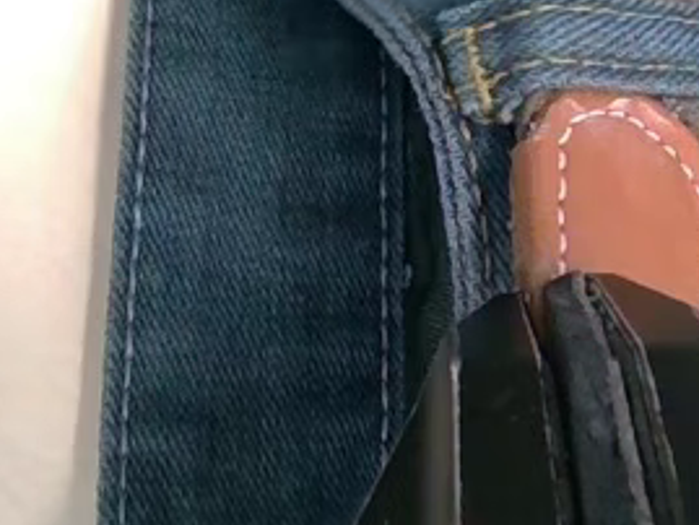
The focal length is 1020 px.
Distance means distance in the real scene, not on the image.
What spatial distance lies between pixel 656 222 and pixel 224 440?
0.06 metres

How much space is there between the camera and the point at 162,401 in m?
0.13

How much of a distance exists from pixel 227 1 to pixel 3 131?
3.8 cm

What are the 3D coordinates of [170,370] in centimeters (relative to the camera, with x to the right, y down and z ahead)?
(-2.2, 1.3, 13.4)

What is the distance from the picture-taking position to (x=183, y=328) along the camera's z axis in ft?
0.45

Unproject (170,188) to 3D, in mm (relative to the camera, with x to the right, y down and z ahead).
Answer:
(-24, -10, 142)

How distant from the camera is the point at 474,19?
109 mm

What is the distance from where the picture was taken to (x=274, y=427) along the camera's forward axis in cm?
13.3

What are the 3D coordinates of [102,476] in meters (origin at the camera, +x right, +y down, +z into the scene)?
(-0.030, 0.026, 0.132)

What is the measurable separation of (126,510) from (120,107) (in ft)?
0.20

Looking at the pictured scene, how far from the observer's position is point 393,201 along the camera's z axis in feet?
0.46

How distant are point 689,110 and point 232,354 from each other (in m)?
0.07

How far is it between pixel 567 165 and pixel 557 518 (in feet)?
0.16

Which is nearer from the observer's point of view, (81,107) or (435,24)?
(435,24)

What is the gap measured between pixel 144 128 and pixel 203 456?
4.6 cm

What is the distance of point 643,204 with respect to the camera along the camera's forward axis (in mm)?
105

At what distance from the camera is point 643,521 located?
6.1 cm

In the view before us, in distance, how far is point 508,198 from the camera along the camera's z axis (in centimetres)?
10.7

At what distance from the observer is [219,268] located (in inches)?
5.45
